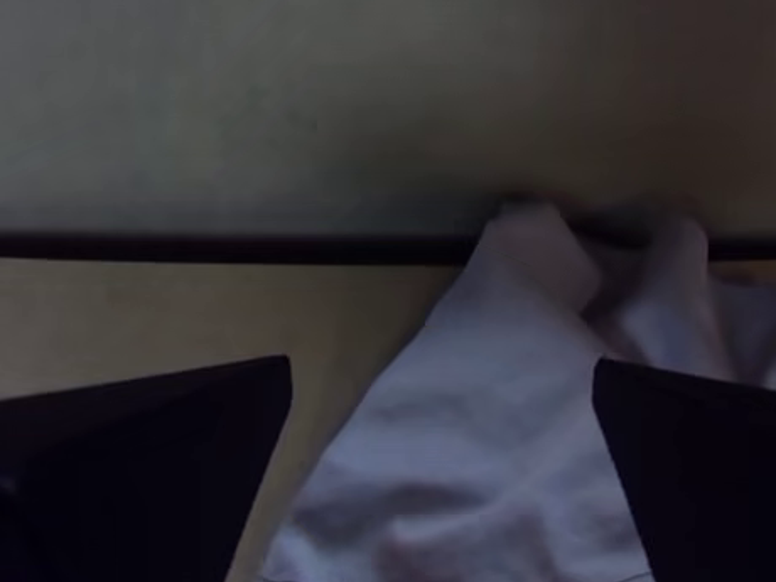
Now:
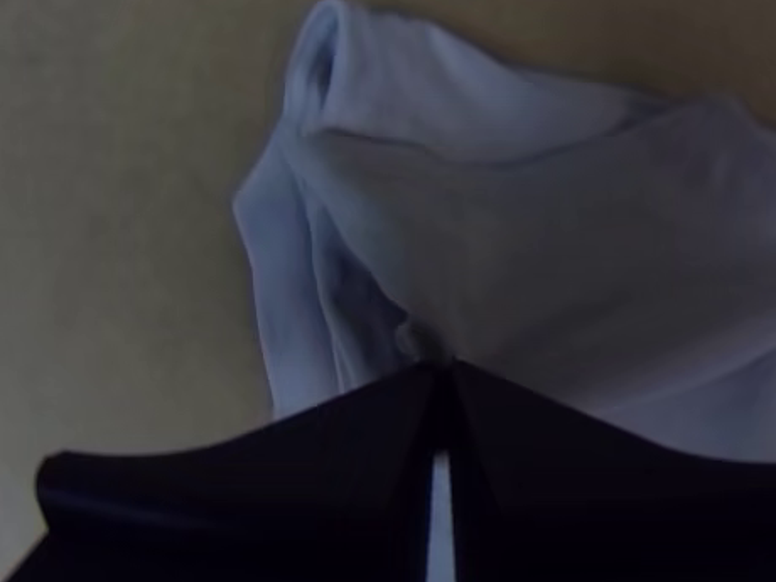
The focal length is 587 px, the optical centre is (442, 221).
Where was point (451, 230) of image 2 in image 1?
out of view
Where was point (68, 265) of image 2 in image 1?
out of view
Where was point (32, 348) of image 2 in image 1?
out of view
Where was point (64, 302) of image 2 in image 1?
out of view
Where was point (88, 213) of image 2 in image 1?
out of view
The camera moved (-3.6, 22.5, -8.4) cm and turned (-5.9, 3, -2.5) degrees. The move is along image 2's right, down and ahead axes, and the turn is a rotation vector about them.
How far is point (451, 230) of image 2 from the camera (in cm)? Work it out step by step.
Same point in image 1: out of view, so can't triangulate
Depth by eye ~ 18.7 cm
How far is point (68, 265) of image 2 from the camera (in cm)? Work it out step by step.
Same point in image 1: out of view, so can't triangulate
Depth by eye ~ 15.9 cm
